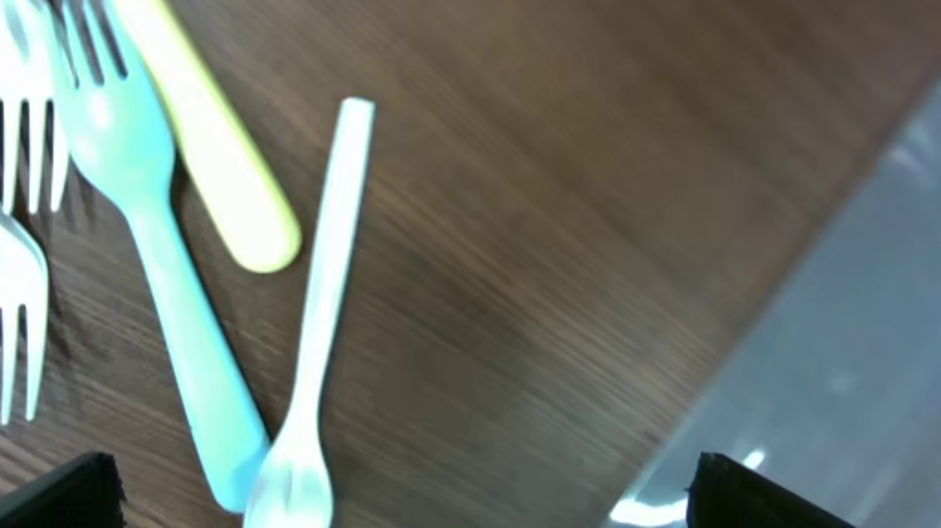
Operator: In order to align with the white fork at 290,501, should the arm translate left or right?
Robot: Hmm, left.
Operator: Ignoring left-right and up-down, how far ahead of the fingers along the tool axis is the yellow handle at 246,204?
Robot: Approx. 10 cm.
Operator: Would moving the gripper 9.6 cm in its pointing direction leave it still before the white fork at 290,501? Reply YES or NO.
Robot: NO
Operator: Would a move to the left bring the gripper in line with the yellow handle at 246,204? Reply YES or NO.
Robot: YES
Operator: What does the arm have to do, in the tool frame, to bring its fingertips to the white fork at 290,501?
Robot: It's 4 cm left, 7 cm down and 6 cm forward.
